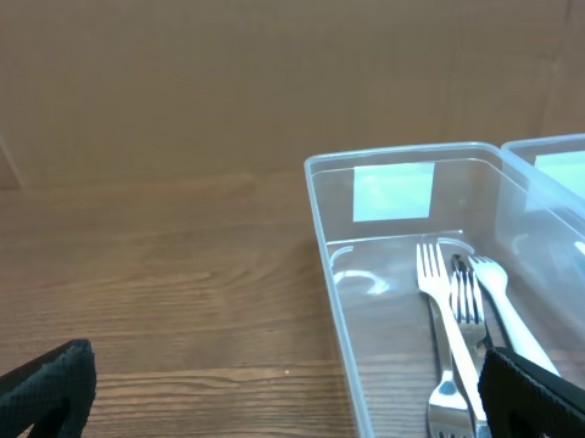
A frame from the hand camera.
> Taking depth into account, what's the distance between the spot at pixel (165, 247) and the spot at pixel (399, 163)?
Straight line: 27.0 centimetres.
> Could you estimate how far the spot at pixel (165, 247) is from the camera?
44.7 centimetres from the camera.
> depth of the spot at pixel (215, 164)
It's about 61.3 centimetres away.
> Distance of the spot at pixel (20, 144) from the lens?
Around 58.8 centimetres.
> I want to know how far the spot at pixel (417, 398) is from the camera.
Looks like 26.5 centimetres.
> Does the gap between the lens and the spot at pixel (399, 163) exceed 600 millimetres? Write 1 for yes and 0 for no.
0
